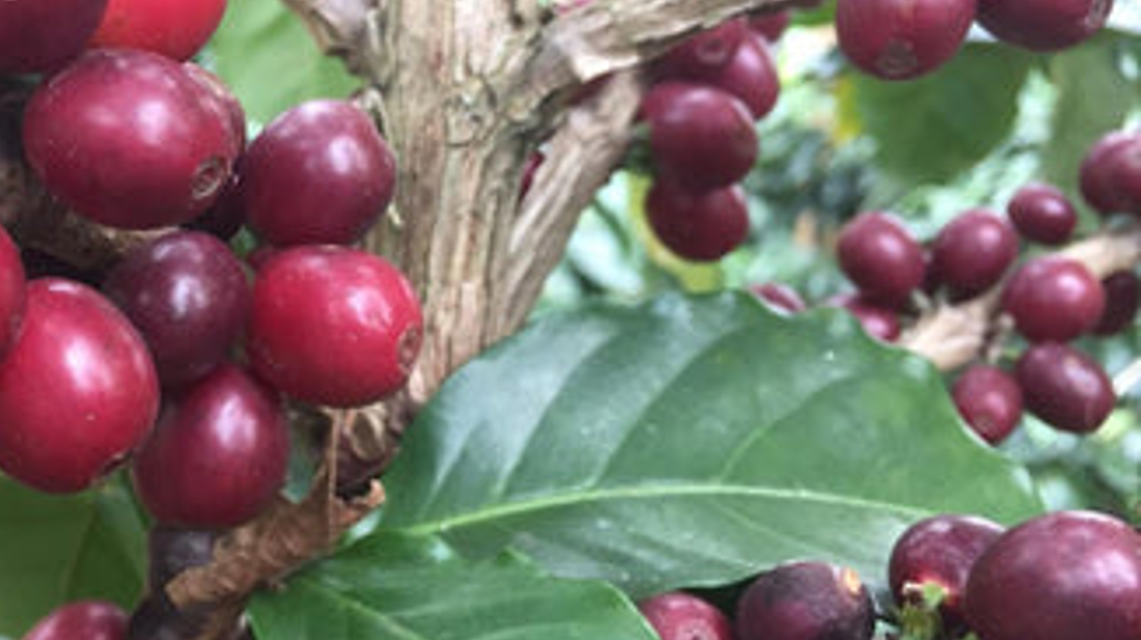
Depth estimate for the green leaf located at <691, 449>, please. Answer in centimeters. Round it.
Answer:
Roughly 19 centimeters
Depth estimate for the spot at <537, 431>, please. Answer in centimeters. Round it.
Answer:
Roughly 20 centimeters
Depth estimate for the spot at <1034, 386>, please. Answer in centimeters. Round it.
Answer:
Roughly 25 centimeters
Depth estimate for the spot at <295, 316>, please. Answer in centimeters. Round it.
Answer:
Roughly 15 centimeters
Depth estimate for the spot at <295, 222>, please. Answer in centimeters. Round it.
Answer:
Roughly 16 centimeters
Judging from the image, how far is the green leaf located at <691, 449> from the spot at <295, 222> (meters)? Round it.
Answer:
Roughly 0.05 meters
